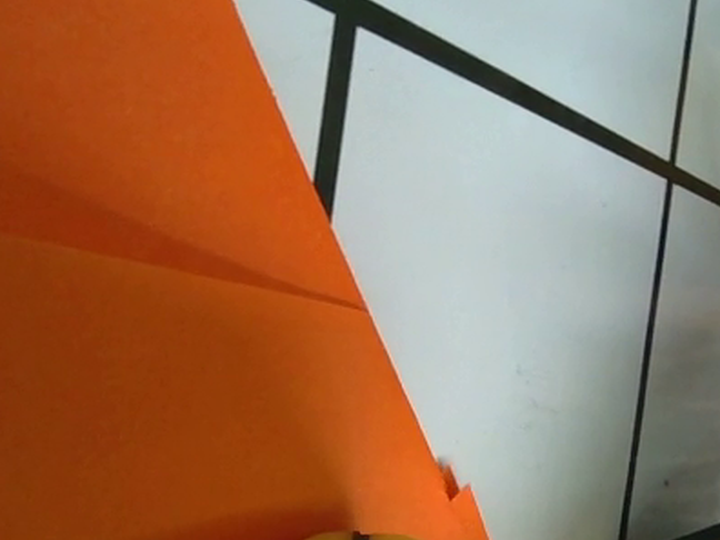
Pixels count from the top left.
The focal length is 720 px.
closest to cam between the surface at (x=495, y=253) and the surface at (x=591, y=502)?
The surface at (x=495, y=253).
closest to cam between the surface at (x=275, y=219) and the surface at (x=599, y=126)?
The surface at (x=275, y=219).
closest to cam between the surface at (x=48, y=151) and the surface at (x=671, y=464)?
The surface at (x=48, y=151).
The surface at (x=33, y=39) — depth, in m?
Around 0.064 m.
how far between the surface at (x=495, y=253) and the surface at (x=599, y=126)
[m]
Around 0.039 m.
